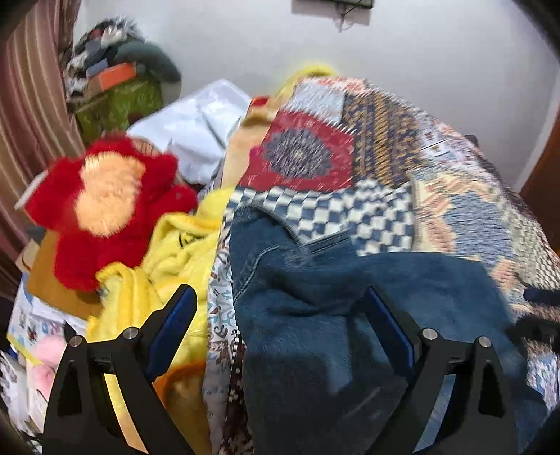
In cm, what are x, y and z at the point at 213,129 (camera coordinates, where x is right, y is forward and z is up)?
(-18.3, 55.1, 27.2)

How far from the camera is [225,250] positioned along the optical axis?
206mm

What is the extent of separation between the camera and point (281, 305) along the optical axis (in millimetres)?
130

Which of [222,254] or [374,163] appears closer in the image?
[222,254]

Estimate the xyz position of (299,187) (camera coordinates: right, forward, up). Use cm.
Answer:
(2.6, 29.0, 5.3)

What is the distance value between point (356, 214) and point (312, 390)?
0.642ft

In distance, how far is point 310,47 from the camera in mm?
921

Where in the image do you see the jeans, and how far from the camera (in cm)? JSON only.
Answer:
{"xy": [351, 301], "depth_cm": 12.4}

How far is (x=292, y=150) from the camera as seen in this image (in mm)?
356

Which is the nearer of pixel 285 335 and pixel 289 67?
pixel 285 335

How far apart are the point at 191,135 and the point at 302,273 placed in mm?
513

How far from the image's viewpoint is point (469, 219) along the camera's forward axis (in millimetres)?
222

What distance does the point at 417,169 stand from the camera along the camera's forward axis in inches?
11.84

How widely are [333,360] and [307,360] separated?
1.5 cm

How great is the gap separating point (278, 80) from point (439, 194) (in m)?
1.21

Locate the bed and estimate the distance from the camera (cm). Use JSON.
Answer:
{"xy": [441, 168], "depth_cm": 30.5}

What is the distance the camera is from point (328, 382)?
0.337ft

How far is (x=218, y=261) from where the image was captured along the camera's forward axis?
0.653 feet

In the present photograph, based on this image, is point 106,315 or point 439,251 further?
point 439,251
